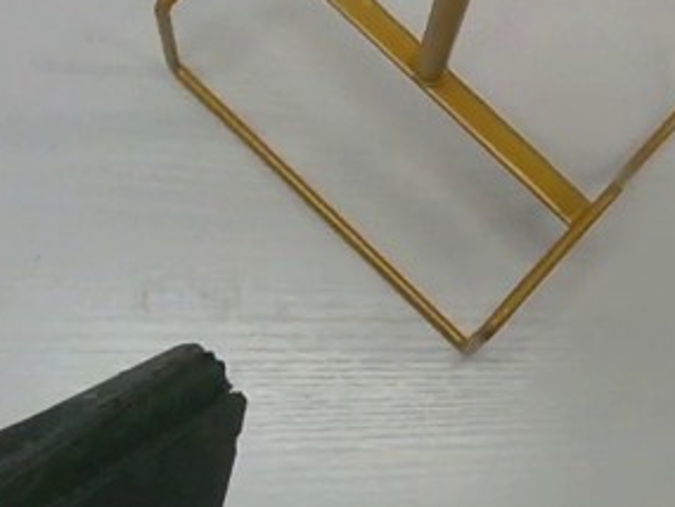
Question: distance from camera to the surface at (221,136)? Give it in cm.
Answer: 39.4 cm

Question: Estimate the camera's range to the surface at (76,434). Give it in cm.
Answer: 11.4 cm

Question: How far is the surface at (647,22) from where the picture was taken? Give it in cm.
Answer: 40.6 cm

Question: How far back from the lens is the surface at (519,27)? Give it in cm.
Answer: 40.5 cm

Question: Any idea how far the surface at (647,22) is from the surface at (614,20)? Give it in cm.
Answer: 1.4 cm

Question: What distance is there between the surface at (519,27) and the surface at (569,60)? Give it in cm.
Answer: 2.4 cm

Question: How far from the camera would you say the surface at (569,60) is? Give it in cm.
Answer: 40.2 cm

